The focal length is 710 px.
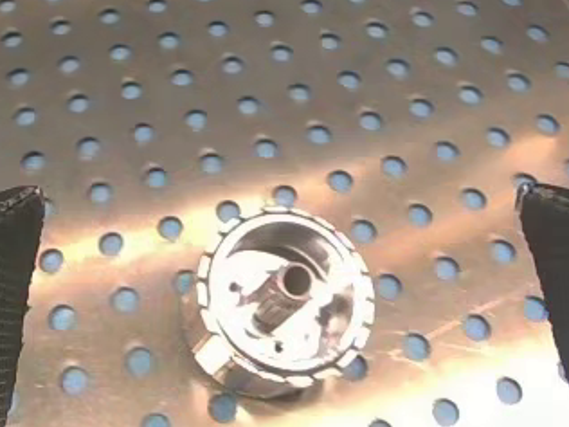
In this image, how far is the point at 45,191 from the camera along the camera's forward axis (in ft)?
0.64

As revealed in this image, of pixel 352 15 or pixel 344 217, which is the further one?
pixel 352 15

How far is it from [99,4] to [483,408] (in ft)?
0.54

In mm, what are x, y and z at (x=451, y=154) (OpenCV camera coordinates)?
(48, -18, 212)

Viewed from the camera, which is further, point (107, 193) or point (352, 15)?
point (352, 15)

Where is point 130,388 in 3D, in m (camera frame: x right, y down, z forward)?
(-0.036, 0.041, 0.170)

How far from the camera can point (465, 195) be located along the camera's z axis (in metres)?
0.21

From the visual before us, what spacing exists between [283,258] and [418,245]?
0.04 m

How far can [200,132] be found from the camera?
207mm

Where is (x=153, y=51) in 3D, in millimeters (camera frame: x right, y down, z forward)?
(-41, -52, 220)

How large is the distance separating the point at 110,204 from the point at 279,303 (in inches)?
2.22

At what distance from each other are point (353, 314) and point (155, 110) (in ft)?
0.28

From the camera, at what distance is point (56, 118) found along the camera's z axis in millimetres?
206

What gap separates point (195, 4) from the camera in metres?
0.23

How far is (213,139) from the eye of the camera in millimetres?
206

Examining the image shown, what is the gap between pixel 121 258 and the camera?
18.6 centimetres

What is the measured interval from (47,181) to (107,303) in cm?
4.2

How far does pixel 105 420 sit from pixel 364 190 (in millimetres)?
91

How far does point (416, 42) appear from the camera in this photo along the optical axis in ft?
0.75

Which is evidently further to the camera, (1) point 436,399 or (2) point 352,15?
(2) point 352,15

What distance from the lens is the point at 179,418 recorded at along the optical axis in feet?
0.55
